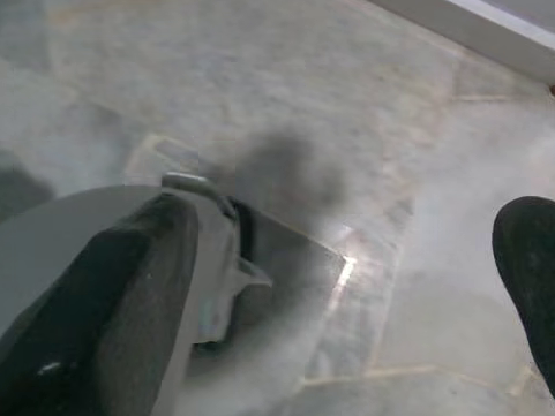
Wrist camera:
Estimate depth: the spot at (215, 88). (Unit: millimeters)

The spot at (215, 88) sits about 640 mm away.

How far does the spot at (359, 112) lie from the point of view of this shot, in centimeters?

Close to 61.9 cm.

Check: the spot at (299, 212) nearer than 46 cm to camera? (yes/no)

No

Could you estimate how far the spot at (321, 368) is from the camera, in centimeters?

Looks like 61.2 cm.

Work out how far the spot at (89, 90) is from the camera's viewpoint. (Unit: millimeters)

Roughly 659 mm.

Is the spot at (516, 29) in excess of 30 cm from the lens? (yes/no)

Yes

